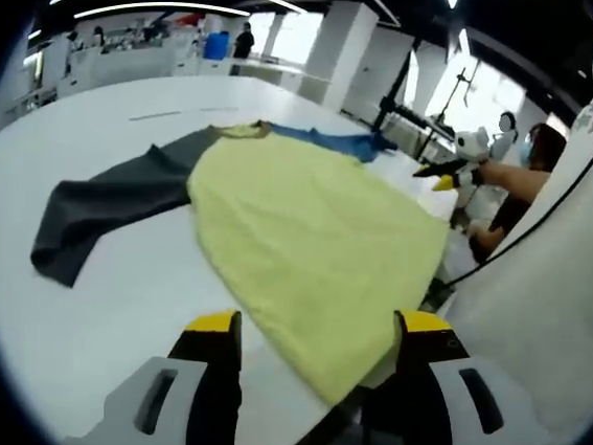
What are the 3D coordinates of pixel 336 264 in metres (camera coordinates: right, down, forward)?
(0.040, 0.042, 0.220)

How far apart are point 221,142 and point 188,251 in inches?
9.11

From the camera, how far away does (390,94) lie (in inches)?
30.97

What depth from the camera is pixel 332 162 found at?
403 mm

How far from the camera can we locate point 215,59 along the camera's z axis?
1.990 m

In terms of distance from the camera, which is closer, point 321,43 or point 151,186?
point 151,186

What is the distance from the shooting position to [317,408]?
114 millimetres

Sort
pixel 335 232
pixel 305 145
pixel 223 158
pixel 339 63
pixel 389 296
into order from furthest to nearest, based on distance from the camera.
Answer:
pixel 339 63, pixel 305 145, pixel 223 158, pixel 335 232, pixel 389 296

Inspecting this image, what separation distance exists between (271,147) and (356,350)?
34.4 centimetres

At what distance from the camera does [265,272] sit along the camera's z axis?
0.190 meters

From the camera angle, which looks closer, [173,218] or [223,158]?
[173,218]

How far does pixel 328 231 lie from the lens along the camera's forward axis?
25.5cm

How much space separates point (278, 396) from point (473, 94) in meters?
4.668

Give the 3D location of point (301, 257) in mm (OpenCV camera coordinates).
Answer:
(5, 34, 215)

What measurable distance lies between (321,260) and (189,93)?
671 mm

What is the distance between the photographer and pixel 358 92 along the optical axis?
13.844 feet

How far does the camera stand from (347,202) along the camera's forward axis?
12.33 inches

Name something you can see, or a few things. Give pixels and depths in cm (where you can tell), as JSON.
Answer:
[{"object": "broad white table", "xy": [97, 296]}, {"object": "blue container", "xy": [217, 45], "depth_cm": 186.5}]
